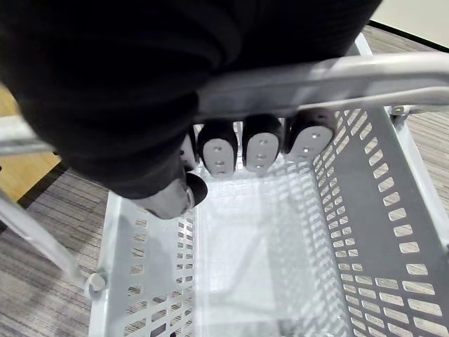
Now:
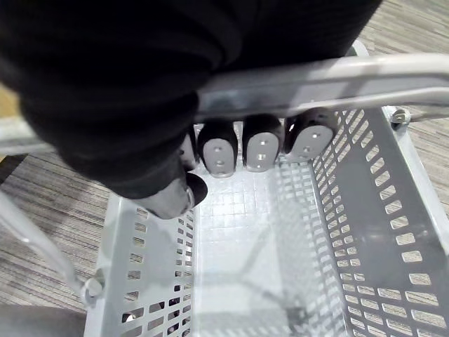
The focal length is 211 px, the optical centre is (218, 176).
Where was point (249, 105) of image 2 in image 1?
on the gripper
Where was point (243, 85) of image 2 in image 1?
moved
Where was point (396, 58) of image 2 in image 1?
on the gripper
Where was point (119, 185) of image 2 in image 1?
on the gripper
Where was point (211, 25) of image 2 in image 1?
on the gripper
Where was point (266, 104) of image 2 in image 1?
on the gripper
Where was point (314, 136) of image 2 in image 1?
on the gripper
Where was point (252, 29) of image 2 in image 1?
on the gripper
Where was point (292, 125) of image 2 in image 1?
on the gripper
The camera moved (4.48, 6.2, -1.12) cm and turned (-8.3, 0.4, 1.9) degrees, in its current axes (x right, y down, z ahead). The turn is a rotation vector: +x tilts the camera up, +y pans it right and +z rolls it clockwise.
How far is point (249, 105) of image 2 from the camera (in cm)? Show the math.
Same point in image 1: it moves with the camera, so can't triangulate
Depth by eye: about 7.5 cm
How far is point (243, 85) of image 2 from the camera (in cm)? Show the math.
Same point in image 1: it moved, so can't triangulate
Depth by eye: about 6.9 cm
